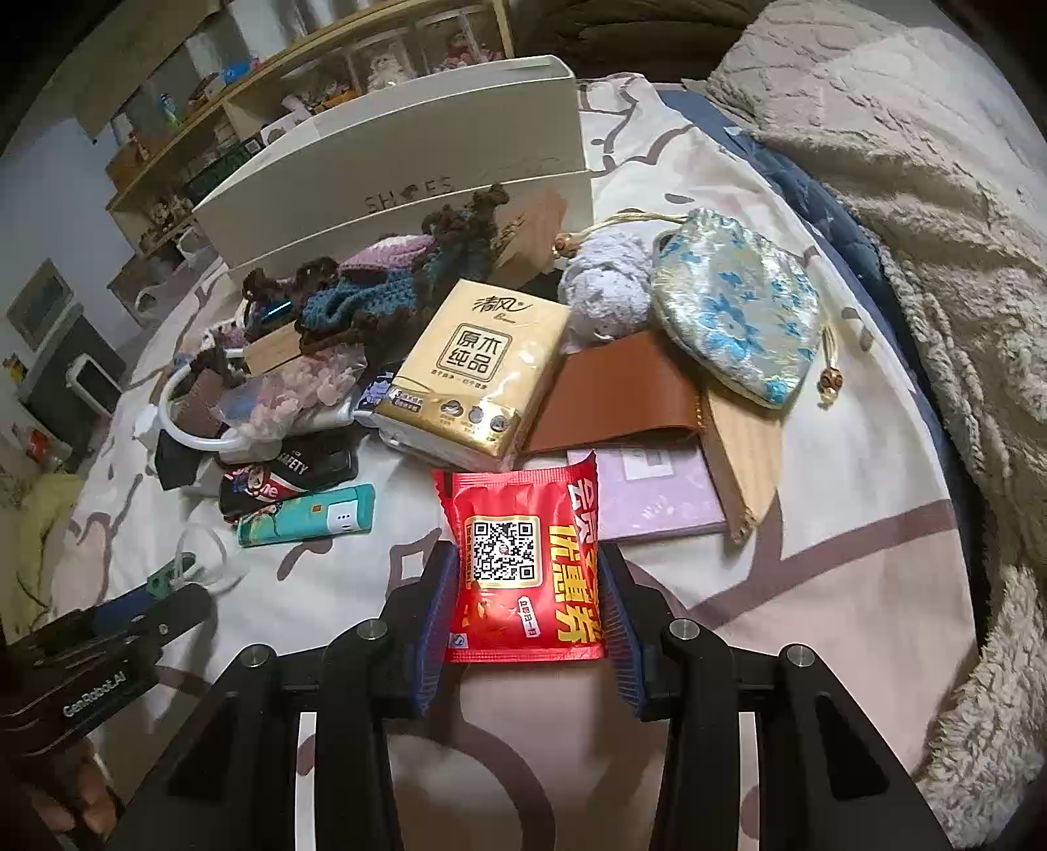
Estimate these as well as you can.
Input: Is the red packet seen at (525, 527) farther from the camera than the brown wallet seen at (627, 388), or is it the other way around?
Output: the brown wallet
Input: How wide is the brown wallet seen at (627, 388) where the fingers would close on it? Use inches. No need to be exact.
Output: 2 in
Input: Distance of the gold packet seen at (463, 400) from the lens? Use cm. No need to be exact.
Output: 14 cm
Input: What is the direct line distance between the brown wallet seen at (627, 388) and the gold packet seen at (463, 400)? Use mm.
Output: 61 mm
